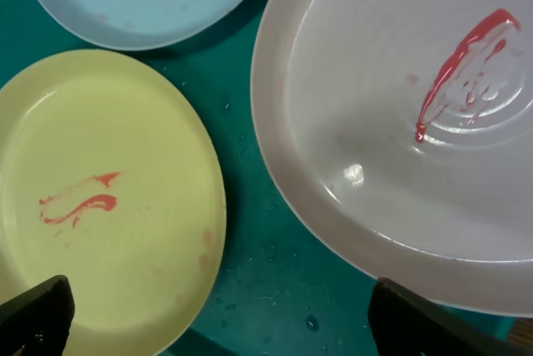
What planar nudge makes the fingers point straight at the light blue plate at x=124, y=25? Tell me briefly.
0.057m left and 0.074m up to line up with the light blue plate at x=124, y=25.
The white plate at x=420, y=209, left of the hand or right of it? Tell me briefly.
Right, judging by the image.
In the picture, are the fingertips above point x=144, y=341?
Yes.
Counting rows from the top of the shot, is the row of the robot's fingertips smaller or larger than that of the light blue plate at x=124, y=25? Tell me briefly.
The row number is larger for the robot's fingertips.
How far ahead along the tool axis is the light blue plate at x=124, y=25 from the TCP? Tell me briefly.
Still 0.137m.
